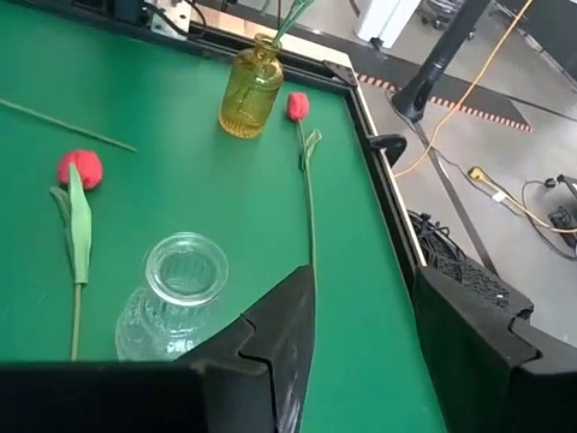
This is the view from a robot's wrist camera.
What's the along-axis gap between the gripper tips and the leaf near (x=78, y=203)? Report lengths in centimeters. 22.4 cm
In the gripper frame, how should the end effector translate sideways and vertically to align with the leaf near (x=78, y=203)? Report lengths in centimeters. Left 23.0 cm, then down 5.0 cm
